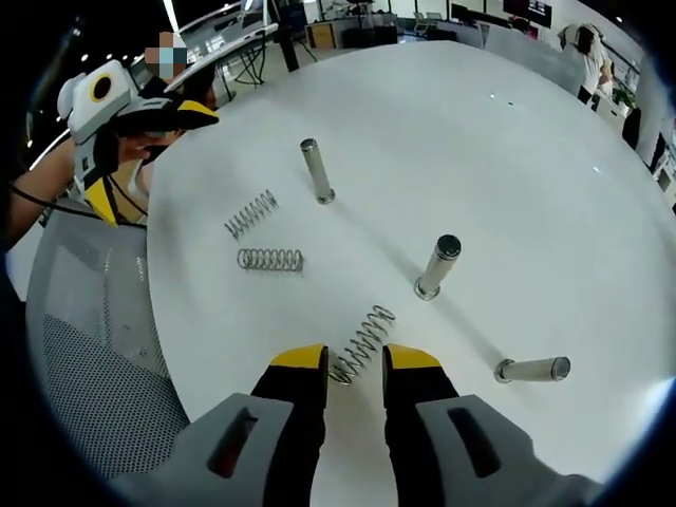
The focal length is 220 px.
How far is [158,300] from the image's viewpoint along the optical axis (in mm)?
166

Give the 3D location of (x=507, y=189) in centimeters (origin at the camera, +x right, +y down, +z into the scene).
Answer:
(15.1, -5.7, 16.6)

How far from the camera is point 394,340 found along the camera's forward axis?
4.95 inches

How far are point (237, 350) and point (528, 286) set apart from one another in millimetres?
217

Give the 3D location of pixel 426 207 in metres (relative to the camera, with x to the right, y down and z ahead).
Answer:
(0.063, -0.034, 0.169)

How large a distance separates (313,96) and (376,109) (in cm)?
13.2

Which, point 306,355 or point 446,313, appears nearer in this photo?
point 306,355

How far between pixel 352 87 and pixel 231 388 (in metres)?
0.43

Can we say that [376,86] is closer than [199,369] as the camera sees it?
No

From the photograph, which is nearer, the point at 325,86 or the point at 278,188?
the point at 278,188

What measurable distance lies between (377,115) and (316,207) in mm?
162

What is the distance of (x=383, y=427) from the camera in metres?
0.10

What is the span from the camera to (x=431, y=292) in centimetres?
13.0

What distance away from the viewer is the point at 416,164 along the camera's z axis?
0.636 feet

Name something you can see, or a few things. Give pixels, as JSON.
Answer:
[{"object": "mesh office chair", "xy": [96, 350]}]

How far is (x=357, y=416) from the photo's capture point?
0.347 ft

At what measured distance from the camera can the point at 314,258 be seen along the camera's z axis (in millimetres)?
162

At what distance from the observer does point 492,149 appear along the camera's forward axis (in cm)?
19.4
